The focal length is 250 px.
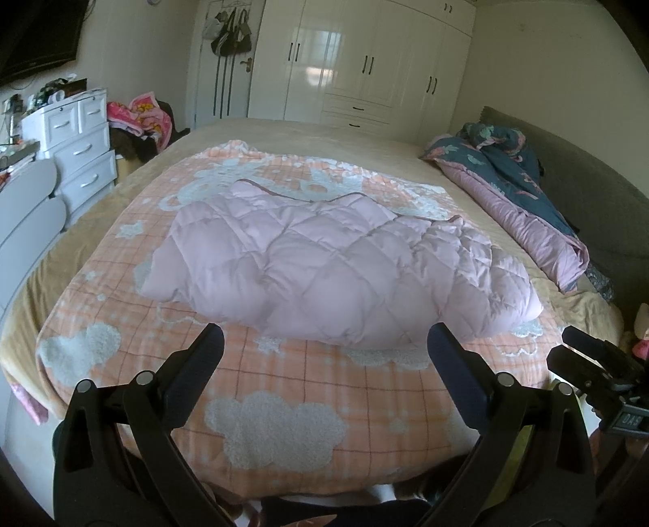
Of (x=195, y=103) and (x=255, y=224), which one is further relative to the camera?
(x=195, y=103)

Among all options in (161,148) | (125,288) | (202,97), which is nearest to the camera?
(125,288)

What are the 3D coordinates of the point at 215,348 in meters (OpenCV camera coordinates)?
(-0.048, 0.039, 0.097)

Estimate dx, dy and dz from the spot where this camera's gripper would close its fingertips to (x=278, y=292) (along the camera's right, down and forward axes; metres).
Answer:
(-0.045, -0.002, 0.108)

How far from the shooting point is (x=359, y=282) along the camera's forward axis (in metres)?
0.265

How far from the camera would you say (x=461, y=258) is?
0.363 m

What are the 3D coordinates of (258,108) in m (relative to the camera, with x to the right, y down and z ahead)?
(-0.723, -1.624, 2.301)

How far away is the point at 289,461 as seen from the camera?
192 millimetres

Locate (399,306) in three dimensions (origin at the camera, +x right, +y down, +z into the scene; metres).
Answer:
(0.084, 0.054, 0.267)

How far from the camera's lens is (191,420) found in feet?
0.628

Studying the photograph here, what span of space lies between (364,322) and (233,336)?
0.161 meters

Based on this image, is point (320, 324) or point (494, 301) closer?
point (320, 324)

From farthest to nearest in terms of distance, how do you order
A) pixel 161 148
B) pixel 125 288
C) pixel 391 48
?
1. pixel 391 48
2. pixel 161 148
3. pixel 125 288

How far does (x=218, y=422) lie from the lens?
7.88 inches

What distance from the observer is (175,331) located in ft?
0.878

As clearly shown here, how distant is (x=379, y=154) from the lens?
4.030 ft

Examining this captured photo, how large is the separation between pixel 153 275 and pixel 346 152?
1056mm

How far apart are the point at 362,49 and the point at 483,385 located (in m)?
2.948

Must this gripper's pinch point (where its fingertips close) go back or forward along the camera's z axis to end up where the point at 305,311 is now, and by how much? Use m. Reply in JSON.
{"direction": "forward", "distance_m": 0.113}

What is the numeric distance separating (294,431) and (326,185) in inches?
25.44

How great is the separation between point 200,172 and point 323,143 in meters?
0.732

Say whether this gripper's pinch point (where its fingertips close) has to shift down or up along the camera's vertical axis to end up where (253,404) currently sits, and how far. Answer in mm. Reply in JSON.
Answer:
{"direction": "down", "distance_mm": 122}

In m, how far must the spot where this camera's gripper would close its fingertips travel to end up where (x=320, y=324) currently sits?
0.122

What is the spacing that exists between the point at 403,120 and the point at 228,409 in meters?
3.059

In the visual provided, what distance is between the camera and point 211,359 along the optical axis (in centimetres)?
9.1

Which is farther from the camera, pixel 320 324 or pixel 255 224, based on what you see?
pixel 255 224

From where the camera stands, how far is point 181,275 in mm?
217
